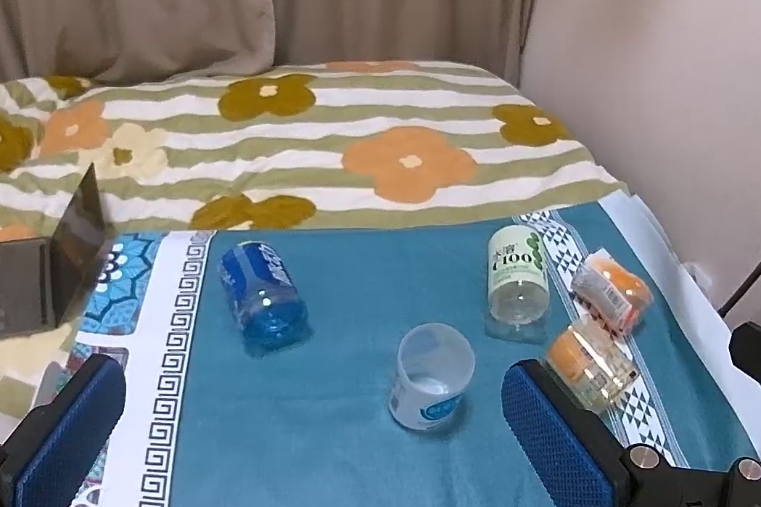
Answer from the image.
Which way would a fan aimed from the blue bottle at [262, 284] at the green-label bottle at [516, 272] push the air, left or right as seen by the camera?
Answer:
Right
If a spotlight crossed the photo starting at the right edge, would it light the green-label bottle at [516, 272] after or before lighting the centre?
Answer:
Before
Does dragging the blue bottle at [262, 284] rightward take it away from the middle of the image?
Answer:
No
